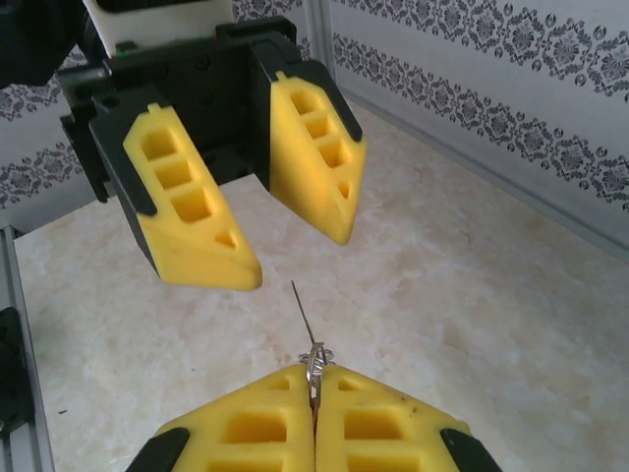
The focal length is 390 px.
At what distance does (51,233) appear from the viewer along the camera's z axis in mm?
687

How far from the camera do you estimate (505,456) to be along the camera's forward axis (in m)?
0.379

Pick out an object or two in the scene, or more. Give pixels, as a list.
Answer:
- keyring (316, 359)

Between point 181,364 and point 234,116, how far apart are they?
1.336ft

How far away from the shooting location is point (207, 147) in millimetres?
174

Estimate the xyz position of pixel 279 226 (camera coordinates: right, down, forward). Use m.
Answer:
(-0.056, -0.022, 0.624)

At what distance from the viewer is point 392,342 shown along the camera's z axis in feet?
1.549

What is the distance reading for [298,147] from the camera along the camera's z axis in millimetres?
144

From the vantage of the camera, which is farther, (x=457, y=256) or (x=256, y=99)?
(x=457, y=256)

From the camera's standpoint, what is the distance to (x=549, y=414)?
15.67 inches

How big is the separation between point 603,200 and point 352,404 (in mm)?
606

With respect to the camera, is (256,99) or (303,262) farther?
(303,262)

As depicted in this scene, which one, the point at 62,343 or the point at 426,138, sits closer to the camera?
the point at 62,343

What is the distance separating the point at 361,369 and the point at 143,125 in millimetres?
399

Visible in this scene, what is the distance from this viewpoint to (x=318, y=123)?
0.475 ft

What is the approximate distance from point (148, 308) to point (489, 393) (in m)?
0.455

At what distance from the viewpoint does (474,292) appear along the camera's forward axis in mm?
501

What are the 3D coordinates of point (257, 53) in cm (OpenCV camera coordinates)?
(-2.2, -7.2, 14.9)
